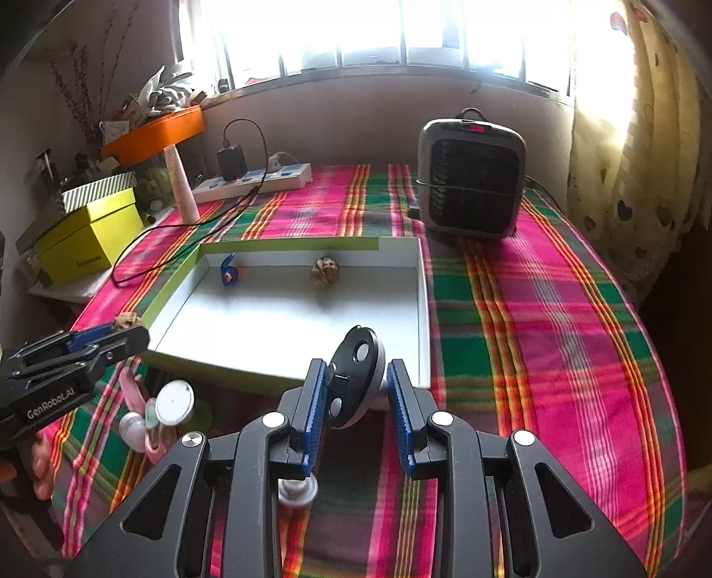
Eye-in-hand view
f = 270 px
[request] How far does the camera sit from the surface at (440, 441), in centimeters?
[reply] The surface at (440, 441) is at a depth of 7.2 centimeters.
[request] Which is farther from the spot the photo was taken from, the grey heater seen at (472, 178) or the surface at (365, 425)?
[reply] Of the grey heater seen at (472, 178) and the surface at (365, 425), the one farther from the camera is the grey heater seen at (472, 178).
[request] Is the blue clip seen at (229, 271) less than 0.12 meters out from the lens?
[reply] nope
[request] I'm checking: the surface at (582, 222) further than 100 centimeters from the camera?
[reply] nope
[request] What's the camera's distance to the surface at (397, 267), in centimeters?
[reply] The distance between the lens and the surface at (397, 267) is 26.1 centimeters.
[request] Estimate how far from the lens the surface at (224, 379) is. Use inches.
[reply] The range from the camera to the surface at (224, 379) is 6.6 inches.
